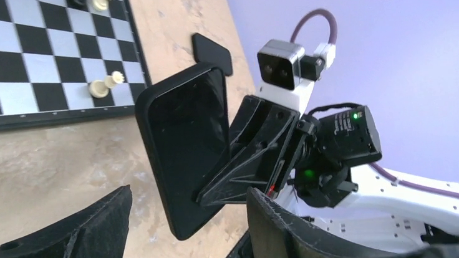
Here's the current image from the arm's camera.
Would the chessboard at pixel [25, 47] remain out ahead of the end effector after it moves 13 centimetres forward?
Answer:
yes
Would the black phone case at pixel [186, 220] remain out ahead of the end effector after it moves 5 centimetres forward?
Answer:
no
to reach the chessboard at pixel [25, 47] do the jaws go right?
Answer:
no
